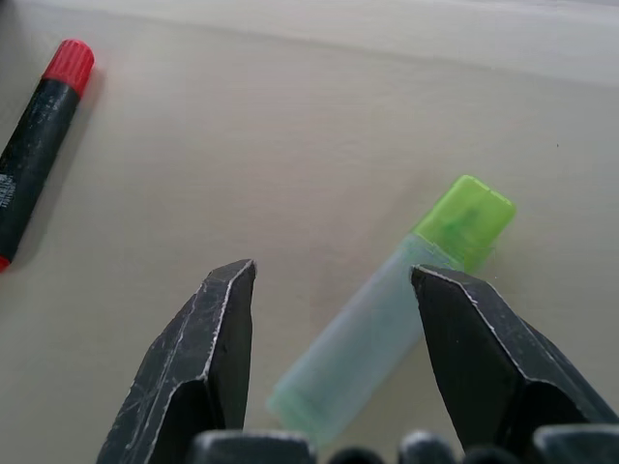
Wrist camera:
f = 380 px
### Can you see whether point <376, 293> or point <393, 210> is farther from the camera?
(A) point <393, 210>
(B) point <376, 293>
A

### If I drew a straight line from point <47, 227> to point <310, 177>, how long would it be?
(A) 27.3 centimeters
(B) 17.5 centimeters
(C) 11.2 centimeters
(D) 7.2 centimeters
C

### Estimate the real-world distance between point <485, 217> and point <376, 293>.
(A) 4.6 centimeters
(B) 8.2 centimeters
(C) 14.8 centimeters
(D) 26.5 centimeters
A

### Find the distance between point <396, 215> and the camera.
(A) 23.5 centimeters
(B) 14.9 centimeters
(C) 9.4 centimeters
B

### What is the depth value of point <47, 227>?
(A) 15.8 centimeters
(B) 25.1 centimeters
A

